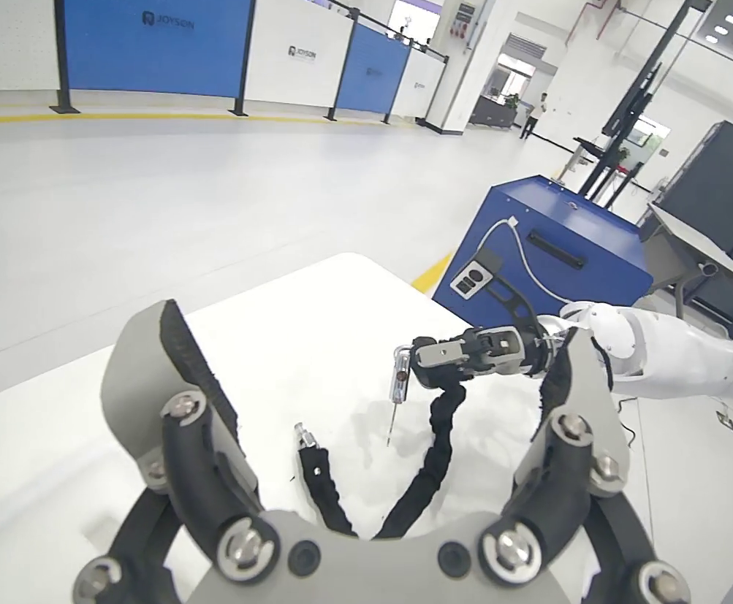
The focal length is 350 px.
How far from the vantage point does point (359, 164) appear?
3.283 m

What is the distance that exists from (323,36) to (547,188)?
3553 mm

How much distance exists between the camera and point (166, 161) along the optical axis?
85.25 inches

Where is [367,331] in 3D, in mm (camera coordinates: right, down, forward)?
(1, 50, 586)

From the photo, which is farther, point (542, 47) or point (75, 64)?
point (542, 47)

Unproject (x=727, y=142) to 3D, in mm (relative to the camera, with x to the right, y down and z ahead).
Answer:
(2872, -1280, 2483)

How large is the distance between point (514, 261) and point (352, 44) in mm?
4192

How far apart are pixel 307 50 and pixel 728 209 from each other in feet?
13.414

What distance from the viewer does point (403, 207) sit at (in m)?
2.835

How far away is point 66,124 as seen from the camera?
2141 mm

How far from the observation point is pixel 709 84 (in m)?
4.329

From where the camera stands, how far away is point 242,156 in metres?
2.585

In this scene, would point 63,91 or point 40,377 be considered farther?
point 63,91

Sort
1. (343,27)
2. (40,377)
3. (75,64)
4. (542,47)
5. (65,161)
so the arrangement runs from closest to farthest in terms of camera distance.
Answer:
(40,377)
(65,161)
(75,64)
(343,27)
(542,47)

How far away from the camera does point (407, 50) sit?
461.9 cm

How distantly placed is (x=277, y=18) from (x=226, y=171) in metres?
1.853

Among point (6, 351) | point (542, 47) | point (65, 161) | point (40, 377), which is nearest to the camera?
point (40, 377)

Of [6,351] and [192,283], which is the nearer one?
[6,351]

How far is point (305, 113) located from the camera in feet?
13.407

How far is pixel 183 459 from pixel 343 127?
4600 millimetres

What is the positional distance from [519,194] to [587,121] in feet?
21.718

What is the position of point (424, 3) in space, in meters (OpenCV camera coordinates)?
(0.928, -4.788, 5.470)

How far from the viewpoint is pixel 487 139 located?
5.866 metres
